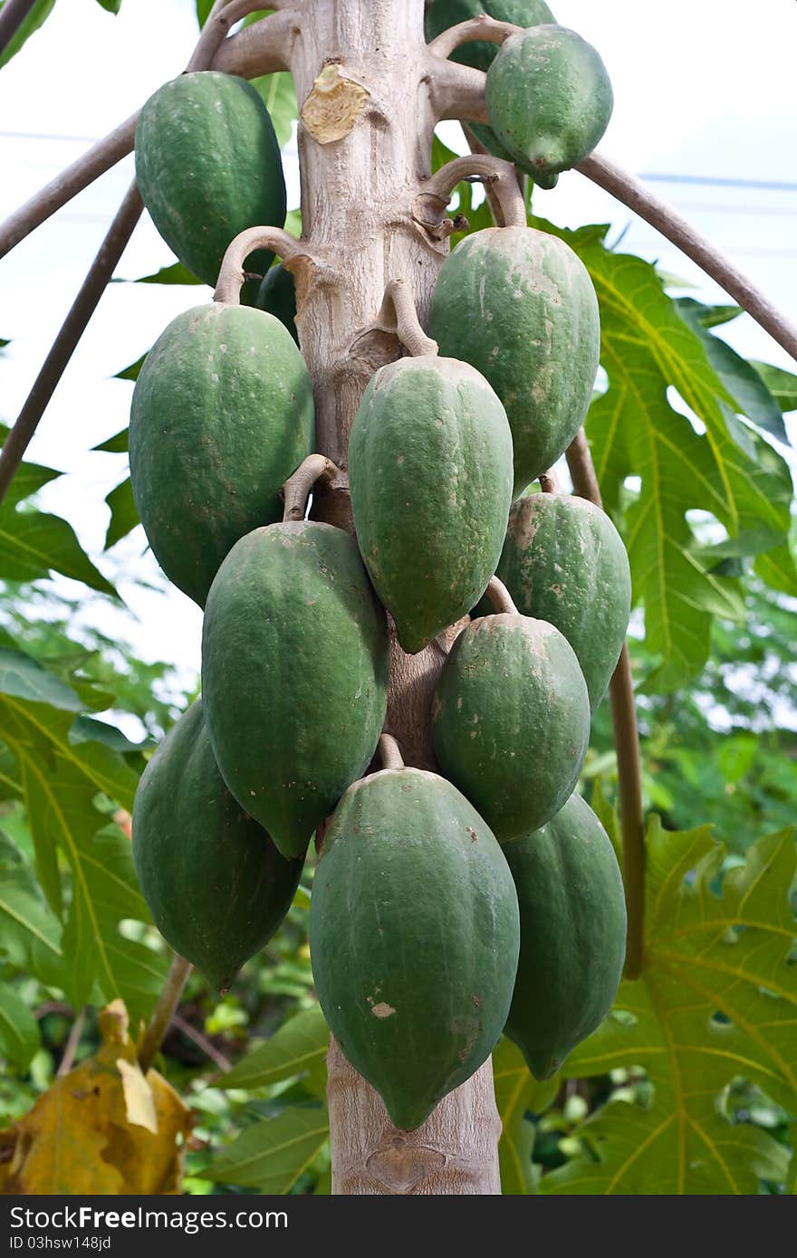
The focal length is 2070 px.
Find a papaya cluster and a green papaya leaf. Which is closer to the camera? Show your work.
Papaya cluster: pixel (326, 596), depth ≈ 113.1 cm
Green papaya leaf: pixel (696, 1025), depth ≈ 193.2 cm
Depths: 113.1 < 193.2
Closer: papaya cluster
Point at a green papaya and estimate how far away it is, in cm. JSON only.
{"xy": [413, 938], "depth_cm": 108.7}
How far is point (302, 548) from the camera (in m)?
1.137
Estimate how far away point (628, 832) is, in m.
1.871
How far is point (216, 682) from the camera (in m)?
1.129
